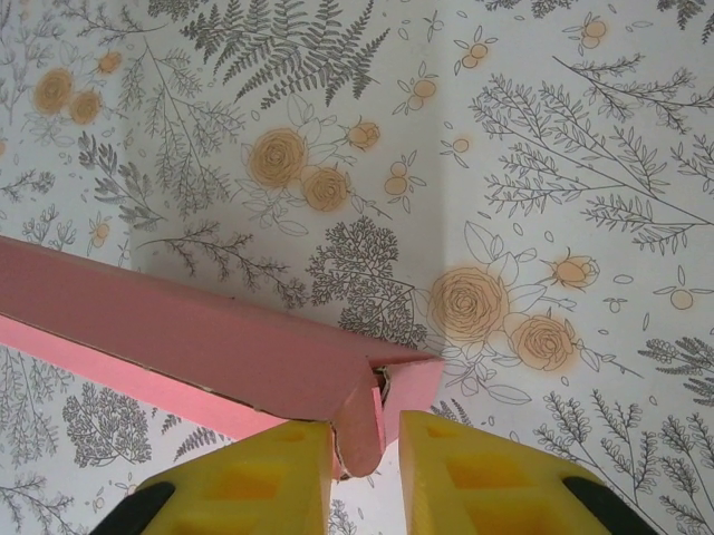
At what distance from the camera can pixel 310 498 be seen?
63mm

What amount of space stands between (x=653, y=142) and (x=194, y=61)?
11.57 inches

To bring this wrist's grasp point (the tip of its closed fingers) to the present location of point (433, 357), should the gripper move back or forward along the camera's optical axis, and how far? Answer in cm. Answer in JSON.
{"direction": "forward", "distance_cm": 12.6}

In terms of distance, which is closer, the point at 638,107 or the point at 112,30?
the point at 638,107

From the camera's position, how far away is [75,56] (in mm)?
345

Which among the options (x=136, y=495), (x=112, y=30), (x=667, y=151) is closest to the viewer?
(x=136, y=495)

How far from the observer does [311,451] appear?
74mm

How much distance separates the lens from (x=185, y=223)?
286 mm

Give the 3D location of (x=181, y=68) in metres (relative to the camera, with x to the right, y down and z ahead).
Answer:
(-0.129, -0.143, 0.311)

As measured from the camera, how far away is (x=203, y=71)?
12.01 inches

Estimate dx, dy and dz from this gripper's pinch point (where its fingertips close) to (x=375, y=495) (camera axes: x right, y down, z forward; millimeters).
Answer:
(7, 83, 131)

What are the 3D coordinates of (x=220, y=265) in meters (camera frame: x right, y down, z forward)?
(-0.088, -0.001, 0.274)

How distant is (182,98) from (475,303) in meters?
0.245

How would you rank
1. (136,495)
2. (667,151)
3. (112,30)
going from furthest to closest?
(112,30), (667,151), (136,495)

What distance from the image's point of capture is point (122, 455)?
0.885ft

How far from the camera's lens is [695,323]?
0.199 meters

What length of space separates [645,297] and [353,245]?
15.0 cm

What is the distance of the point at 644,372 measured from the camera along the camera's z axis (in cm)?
20.1

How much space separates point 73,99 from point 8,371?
0.687 feet

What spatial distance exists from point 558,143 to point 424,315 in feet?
0.381

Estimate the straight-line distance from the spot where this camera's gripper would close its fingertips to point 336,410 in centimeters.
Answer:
0.9

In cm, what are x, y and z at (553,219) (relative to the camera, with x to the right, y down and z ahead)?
(10.0, -2.5, 22.4)

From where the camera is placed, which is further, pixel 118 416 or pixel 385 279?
pixel 118 416

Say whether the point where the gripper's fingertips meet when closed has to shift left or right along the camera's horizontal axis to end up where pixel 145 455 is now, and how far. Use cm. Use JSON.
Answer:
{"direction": "left", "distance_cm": 13.3}

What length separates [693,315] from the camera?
19.9 cm

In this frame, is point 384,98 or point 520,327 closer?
point 520,327

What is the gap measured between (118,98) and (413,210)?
0.799 feet
